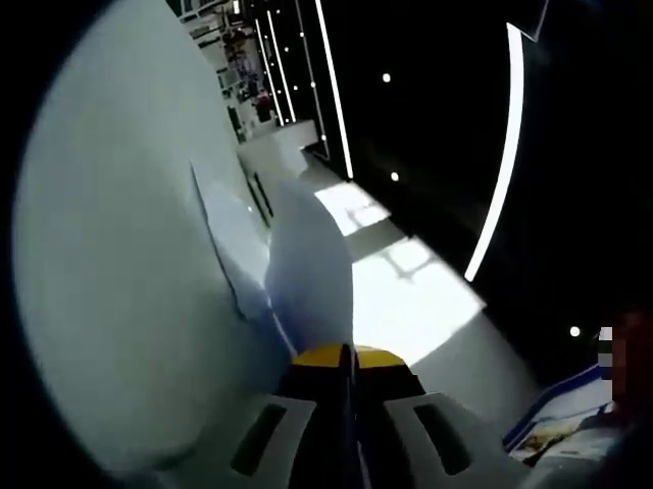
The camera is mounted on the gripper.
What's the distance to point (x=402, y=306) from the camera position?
It's roughly 2.66 m from the lens.
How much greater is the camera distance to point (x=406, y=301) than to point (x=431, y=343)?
That's about 0.49 m.
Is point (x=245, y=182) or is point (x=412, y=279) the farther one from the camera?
Point (x=412, y=279) is deeper.
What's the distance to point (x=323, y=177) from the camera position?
It's about 5.52 m away.
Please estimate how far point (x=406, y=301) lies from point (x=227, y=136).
Estimated: 2.70 m.
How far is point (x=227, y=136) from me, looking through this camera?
It's about 0.54 m away.
